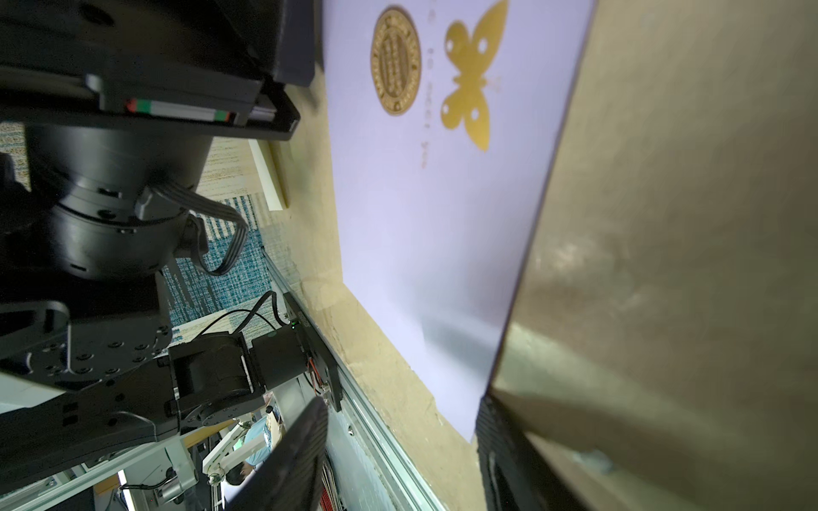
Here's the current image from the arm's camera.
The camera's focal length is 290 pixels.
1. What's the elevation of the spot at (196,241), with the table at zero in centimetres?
approx. 7.1 cm
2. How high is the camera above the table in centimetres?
approx. 5.7 cm
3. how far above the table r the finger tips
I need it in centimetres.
approx. 2.4 cm
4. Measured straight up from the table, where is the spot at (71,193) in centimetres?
approx. 10.1 cm
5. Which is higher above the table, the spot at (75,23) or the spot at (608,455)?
the spot at (75,23)
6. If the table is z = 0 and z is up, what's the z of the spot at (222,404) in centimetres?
approx. 10.5 cm
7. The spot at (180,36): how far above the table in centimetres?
approx. 5.1 cm
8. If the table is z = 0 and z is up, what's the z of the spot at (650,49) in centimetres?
approx. 0.0 cm
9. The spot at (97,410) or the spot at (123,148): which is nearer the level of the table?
the spot at (123,148)
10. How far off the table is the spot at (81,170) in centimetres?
approx. 9.4 cm
